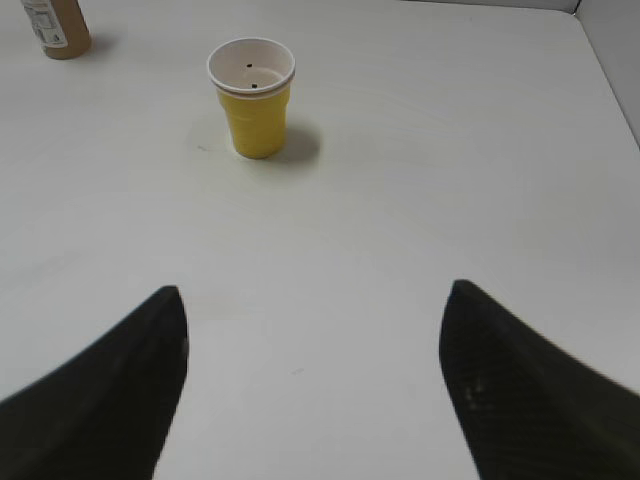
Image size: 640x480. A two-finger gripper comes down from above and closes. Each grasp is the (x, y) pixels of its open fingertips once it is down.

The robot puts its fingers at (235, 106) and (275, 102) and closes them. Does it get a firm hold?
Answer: No

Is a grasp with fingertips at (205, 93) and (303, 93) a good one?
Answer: Yes

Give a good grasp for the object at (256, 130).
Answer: [[200, 99], [307, 90]]

